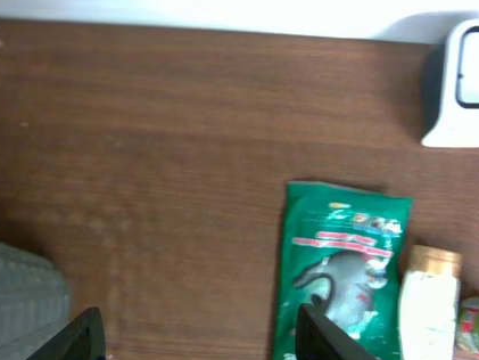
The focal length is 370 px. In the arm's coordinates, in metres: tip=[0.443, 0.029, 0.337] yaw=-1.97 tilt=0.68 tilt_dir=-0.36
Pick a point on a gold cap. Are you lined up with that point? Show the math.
Gold cap: at (435, 261)
Going straight down, the gripper lands at: (210, 290)
Error right in the picture ≈ 0.237 m
Error up in the picture ≈ 0.033 m
Picture right, in the arm's axes = (cos(yaw), sin(yaw)) = (cos(-1.97), sin(-1.97)) = (-0.389, -0.921)
Picture up, in the arm's axes = (-sin(yaw), cos(yaw)) = (0.921, -0.389)
Move = error right × picture right + error up × picture up = 0.237 × (-0.389, -0.921) + 0.033 × (0.921, -0.389) = (-0.062, -0.231) m
Target = tip + move = (0.443, 0.029) + (-0.062, -0.231) = (0.381, -0.202) m
Length of the move = √((-0.062)² + (-0.231)²) = 0.239 m
Lined up (within 0.02 m)? 0.239 ≥ 0.02, so no
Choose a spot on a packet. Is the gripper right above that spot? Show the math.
Packet: at (344, 225)
Going straight down, the gripper lands at: (210, 290)
Error right in the picture ≈ 0.151 m
Error up in the picture ≈ 0.074 m
Picture right, in the arm's axes = (cos(yaw), sin(yaw)) = (cos(-1.97), sin(-1.97)) = (-0.389, -0.921)
Picture up, in the arm's axes = (-sin(yaw), cos(yaw)) = (0.921, -0.389)
Move = error right × picture right + error up × picture up = 0.151 × (-0.389, -0.921) + 0.074 × (0.921, -0.389) = (0.009, -0.168) m
Target = tip + move = (0.443, 0.029) + (0.009, -0.168) = (0.452, -0.139) m
Length of the move = √(0.009² + (-0.168)²) = 0.168 m
Lined up (within 0.02 m)? 0.168 ≥ 0.02, so no
